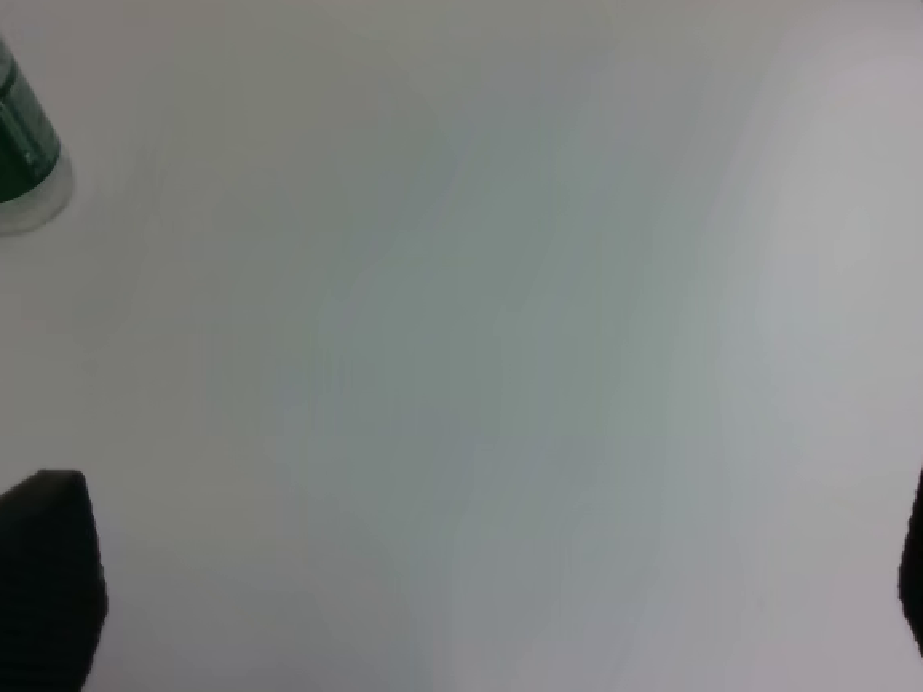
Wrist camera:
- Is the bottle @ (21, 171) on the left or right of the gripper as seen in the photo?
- Should be left.
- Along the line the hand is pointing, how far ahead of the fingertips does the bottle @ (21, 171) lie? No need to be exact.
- Still 26 centimetres.
